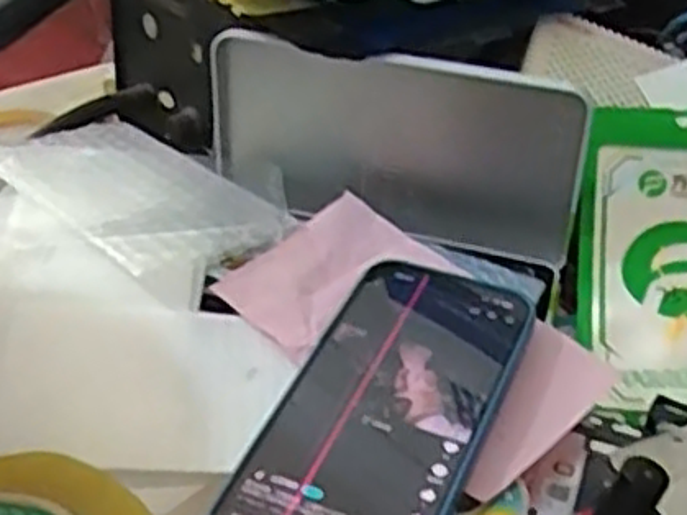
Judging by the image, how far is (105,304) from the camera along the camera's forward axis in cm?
42.8

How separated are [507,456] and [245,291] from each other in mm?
145

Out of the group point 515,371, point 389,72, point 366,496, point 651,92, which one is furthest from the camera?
point 651,92

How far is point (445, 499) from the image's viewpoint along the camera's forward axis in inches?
14.04

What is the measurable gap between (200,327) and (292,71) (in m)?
0.140

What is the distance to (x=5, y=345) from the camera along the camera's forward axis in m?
0.414

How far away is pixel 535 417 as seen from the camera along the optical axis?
39.9 cm

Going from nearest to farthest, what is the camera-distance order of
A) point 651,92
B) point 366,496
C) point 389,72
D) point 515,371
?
1. point 366,496
2. point 515,371
3. point 389,72
4. point 651,92

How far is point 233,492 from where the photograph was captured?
0.363 m

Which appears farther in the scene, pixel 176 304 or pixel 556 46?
pixel 556 46

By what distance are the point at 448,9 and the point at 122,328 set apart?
8.62 inches

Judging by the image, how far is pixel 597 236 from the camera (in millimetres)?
480

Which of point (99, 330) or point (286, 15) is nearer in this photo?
point (99, 330)

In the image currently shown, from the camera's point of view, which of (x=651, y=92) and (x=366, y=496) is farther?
(x=651, y=92)

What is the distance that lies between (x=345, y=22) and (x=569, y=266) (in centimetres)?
16.5

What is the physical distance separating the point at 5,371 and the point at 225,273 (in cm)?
10.8

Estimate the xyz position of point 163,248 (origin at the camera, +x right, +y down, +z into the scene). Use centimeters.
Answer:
(-8.0, -0.4, 44.0)

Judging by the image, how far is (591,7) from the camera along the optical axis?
55.0 centimetres

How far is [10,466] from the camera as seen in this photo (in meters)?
0.354

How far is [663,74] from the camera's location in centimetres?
53.1

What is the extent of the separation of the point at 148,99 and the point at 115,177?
0.125 metres

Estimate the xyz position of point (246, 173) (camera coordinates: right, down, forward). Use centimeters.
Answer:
(-5.2, -4.6, 53.1)

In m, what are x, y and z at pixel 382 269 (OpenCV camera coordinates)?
(0.018, 0.006, 0.453)
